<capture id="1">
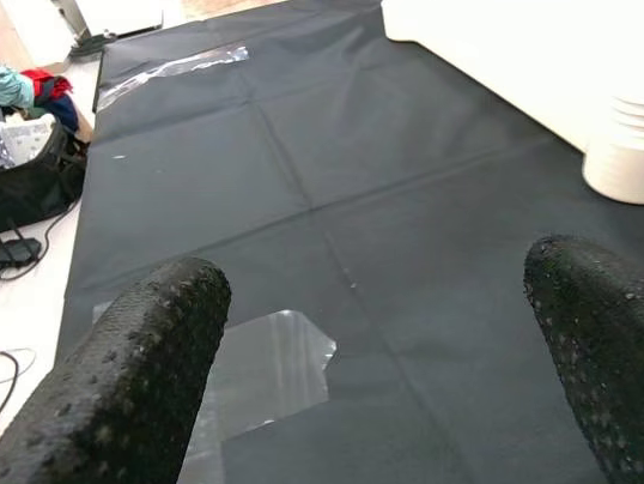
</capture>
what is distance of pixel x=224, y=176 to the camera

Looks like 35.3 centimetres.

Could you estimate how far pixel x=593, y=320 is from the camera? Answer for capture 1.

The camera is 7.6 centimetres from pixel x=593, y=320.

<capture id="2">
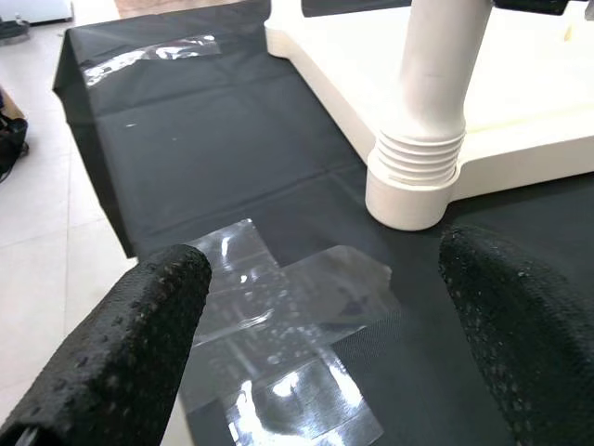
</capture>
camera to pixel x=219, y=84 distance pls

About 42.5 centimetres from the camera.

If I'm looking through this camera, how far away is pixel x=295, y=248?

25.5 centimetres, roughly.

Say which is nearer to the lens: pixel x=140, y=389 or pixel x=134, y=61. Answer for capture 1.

Pixel x=140, y=389 is closer to the camera.

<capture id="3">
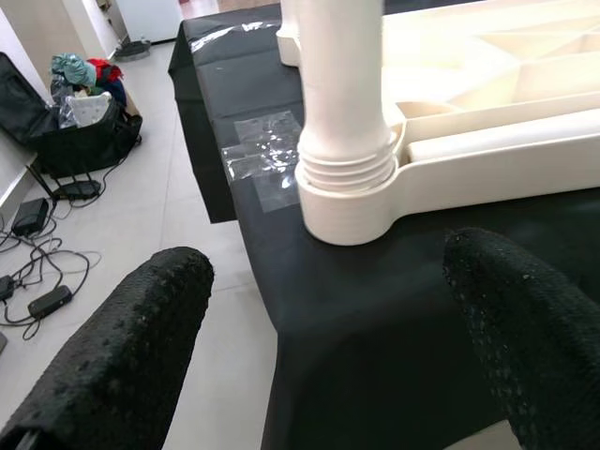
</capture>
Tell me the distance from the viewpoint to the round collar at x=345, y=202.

Somewhere near 19.5 centimetres.

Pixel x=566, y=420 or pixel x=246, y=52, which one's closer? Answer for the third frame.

The nearer one is pixel x=566, y=420.

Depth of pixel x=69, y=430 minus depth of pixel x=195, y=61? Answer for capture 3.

-46.5 centimetres, approximately.

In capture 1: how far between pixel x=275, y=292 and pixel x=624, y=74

Roughly 20.6 centimetres.

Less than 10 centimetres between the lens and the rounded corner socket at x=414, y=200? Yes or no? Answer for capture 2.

no

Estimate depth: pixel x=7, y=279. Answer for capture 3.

That's 118.7 centimetres.

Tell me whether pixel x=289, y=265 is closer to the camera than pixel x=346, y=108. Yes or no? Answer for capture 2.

yes

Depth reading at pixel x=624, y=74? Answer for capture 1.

Depth: 23.0 centimetres.

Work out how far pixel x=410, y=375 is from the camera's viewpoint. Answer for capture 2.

Pixel x=410, y=375 sits about 19.4 centimetres away.

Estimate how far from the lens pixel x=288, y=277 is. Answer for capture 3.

I'd estimate 19.5 centimetres.

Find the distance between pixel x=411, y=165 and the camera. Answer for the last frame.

Depth: 20.3 centimetres.

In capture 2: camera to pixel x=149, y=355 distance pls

I'd estimate 6.7 centimetres.

